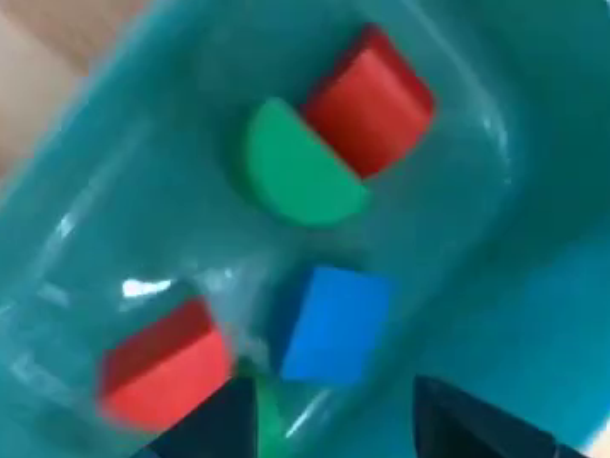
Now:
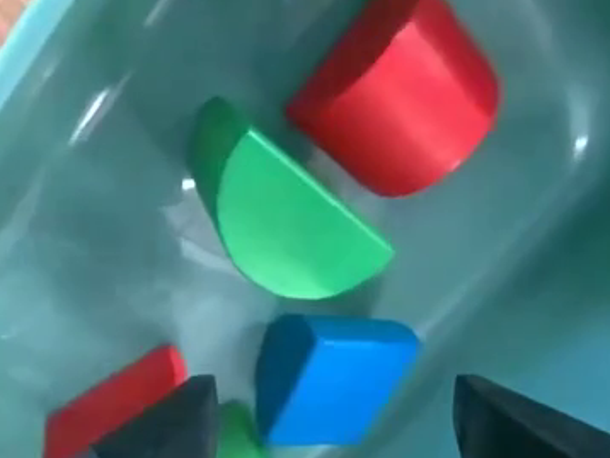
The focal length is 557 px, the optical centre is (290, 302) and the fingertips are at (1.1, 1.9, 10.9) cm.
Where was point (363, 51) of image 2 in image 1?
[340, 67]
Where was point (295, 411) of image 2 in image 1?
[302, 345]
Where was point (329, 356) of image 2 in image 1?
[328, 294]
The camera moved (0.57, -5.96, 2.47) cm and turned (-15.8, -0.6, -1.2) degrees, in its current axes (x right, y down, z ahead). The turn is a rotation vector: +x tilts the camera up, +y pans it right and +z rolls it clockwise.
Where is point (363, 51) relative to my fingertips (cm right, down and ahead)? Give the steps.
In image 1: (340, 67)
Lens distortion: small
With the camera's turn undone = (340, 67) rotated by (15.8, 0.6, 1.2) degrees = (363, -143)
Parallax in y = -143 - 51 = -194 px
Pixels from centre = -143 - 302 = -445 px
Depth = (focal length * move down - pixels from centre * move ahead) / parallax = (557 * (-5.96) - (-445) * 2.47) / (-194) = (-3319.72 - (-1099.15)) / (-194) = -2220.57 / (-194) = 11.4 cm
Right of the camera = (x - centre x) * depth / focal length = (363 - 290) * 11.4 / 557 = 1.5 cm
Down from the camera = (y - centre y) * depth / focal length = (51 - 302) * 11.4 / 557 = -5.1 cm
From the fingertips = (right, down, depth) - fingertips = (1.5, -5.1, 11.4) - (1.1, 1.9, 10.9) = (0.4, -7.0, 0.5) cm
Between the fingers? no
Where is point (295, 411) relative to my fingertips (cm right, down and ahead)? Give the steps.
In image 1: (302, 345)
Lens distortion: small
With the camera's turn undone = (302, 345) rotated by (15.8, 0.6, 1.2) degrees = (309, 190)
Parallax in y = 190 - 411 = -221 px
Pixels from centre = 190 - 302 = -112 px
Depth = (focal length * move down - pixels from centre * move ahead) / parallax = (557 * (-5.96) - (-112) * 2.47) / (-221) = (-3319.72 - (-276.64)) / (-221) = -3043.08 / (-221) = 13.8 cm
Right of the camera = (x - centre x) * depth / focal length = (295 - 290) * 13.8 / 557 = 0.1 cm
Down from the camera = (y - centre y) * depth / focal length = (411 - 302) * 13.8 / 557 = 2.7 cm
From the fingertips = (right, down, depth) - fingertips = (0.1, 2.7, 13.8) - (1.1, 1.9, 10.9) = (-1.0, 0.8, 2.9) cm
Between the fingers? no
